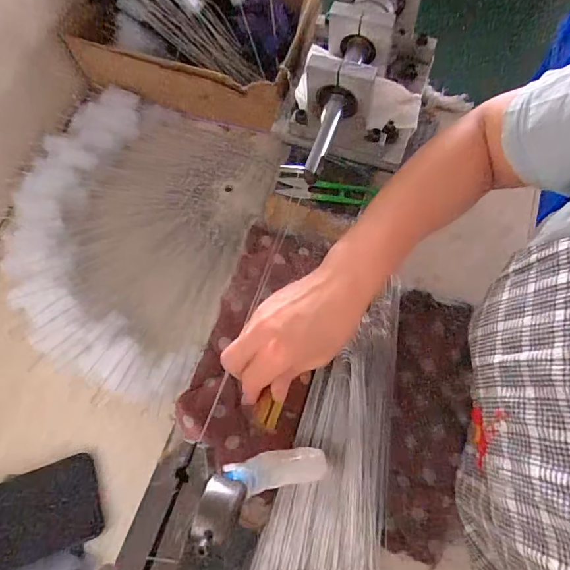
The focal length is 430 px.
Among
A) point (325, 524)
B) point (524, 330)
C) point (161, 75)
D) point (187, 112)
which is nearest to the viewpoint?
point (524, 330)

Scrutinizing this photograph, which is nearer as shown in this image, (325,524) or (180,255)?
(325,524)

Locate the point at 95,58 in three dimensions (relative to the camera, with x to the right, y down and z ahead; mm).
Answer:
(-231, -278, 526)

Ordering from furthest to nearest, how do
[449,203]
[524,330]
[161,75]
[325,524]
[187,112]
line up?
1. [187,112]
2. [161,75]
3. [325,524]
4. [449,203]
5. [524,330]

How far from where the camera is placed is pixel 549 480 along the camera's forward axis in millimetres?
230

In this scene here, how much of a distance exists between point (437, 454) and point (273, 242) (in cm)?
25.9

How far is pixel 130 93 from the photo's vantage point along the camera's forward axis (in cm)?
54.9

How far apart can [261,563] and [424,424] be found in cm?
19.3

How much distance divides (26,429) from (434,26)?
1.951 feet

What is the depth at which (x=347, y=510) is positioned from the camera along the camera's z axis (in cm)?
38.9

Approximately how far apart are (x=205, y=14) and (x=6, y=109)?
264 mm

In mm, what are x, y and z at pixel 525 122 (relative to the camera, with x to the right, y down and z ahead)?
(170, -114, 291)

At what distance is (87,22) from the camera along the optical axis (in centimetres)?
52.7

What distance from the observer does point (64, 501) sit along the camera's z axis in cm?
42.1

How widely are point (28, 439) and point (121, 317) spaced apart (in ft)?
0.472

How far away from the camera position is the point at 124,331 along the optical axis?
1.492ft

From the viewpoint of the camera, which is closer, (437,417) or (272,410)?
(272,410)

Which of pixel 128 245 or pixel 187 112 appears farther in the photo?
pixel 187 112

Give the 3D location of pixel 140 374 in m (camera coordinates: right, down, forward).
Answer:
(-0.143, 0.089, 0.440)

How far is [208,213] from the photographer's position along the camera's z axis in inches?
20.44

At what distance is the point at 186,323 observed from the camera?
1.539ft

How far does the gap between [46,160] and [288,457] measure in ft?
1.428

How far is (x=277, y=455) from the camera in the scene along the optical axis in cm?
34.6
